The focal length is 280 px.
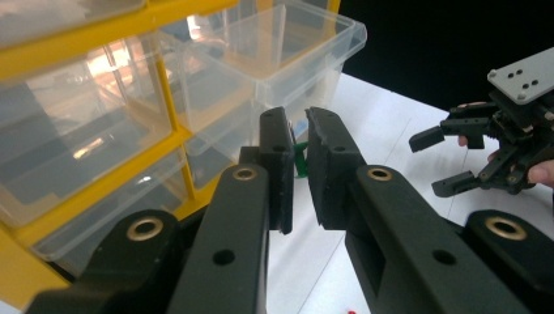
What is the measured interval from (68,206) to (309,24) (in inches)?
8.83

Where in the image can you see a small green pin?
(298, 157)

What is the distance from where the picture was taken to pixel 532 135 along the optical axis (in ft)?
0.927

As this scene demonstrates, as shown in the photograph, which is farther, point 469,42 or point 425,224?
point 469,42

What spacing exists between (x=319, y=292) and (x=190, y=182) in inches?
6.37

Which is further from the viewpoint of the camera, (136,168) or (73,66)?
(136,168)

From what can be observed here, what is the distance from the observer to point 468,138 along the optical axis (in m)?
0.344

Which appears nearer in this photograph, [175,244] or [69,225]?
[175,244]

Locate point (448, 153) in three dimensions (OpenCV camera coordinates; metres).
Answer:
(0.256, -0.005, 0.421)

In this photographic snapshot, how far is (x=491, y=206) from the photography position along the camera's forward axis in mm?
356

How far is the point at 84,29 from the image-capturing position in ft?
0.460

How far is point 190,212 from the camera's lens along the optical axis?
288 mm

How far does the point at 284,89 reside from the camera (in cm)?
16.1

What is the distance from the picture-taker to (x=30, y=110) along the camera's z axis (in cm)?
14.2

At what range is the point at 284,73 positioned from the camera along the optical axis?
15.6 cm

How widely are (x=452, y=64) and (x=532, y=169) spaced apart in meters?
0.809

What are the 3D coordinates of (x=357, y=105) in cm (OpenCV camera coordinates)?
(13.8, -8.9, 48.8)

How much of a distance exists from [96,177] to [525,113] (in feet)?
1.244
